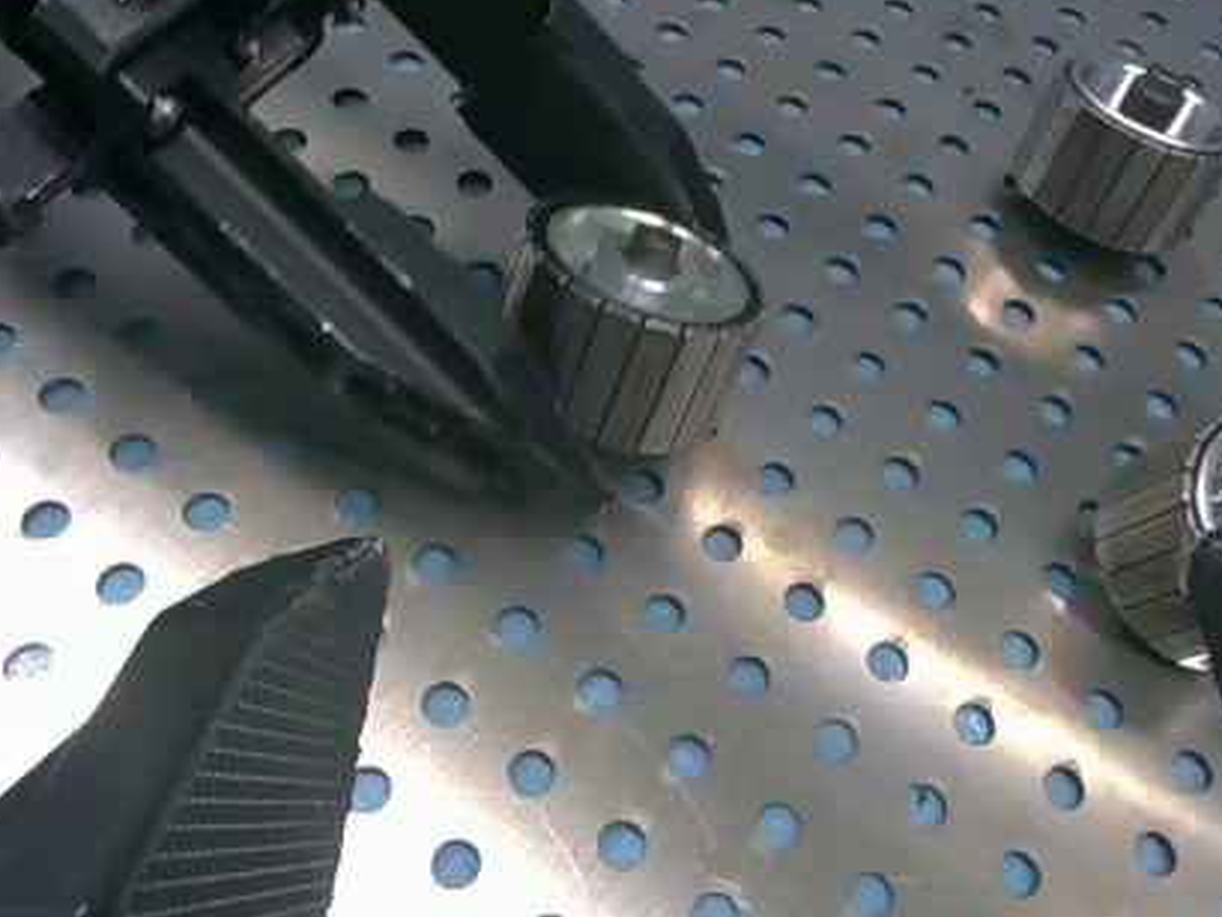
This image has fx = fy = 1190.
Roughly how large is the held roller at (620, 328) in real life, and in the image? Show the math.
True span ≈ 4.1 cm
Edges: (579, 440), (663, 217)
Span in the image = √((663 − 579)² + (440 − 217)²) = 238 px
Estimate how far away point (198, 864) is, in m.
0.07
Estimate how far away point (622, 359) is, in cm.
18.4
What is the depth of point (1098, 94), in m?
0.25
